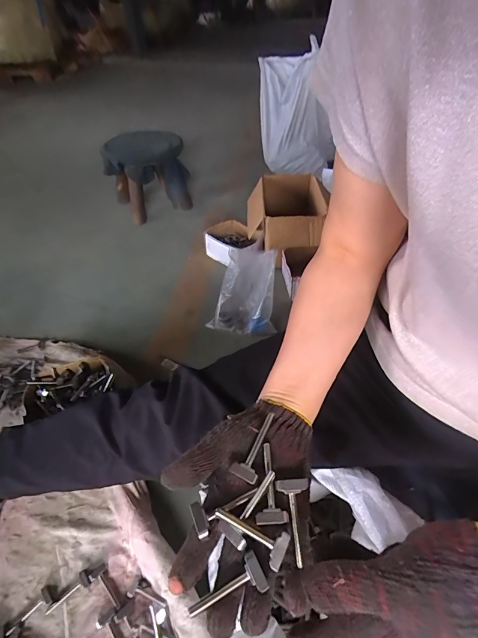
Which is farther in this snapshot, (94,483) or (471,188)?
(94,483)

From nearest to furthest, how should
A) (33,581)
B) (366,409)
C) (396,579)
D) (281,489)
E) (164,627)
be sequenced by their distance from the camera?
(396,579) < (281,489) < (366,409) < (164,627) < (33,581)

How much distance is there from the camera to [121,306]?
917 millimetres

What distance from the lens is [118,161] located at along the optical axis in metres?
1.12

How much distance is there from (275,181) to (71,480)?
0.97 meters

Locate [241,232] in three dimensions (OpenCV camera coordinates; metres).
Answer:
(0.007, -0.283, 1.097)

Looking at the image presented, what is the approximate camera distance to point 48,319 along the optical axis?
3.186 ft

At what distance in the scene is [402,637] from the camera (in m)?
0.21

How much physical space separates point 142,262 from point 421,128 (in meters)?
1.02

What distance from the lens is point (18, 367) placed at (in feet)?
2.43

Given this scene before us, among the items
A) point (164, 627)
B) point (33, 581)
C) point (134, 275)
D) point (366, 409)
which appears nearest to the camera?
point (366, 409)

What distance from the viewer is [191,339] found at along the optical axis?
80.3 centimetres

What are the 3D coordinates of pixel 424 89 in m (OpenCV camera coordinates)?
(0.095, -0.117, 0.172)

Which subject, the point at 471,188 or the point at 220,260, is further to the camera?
the point at 220,260

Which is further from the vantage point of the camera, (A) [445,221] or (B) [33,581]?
(B) [33,581]

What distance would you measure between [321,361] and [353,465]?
0.508 ft

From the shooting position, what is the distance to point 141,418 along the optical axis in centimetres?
43.2

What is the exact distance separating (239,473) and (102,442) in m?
0.26

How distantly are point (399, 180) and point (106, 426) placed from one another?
17.78 inches

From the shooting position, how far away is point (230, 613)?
24.6 centimetres

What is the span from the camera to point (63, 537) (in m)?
0.52

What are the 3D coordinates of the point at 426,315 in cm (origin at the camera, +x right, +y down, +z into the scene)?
(14.6, -0.3, 26.2)

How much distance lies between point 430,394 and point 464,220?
18.3 cm
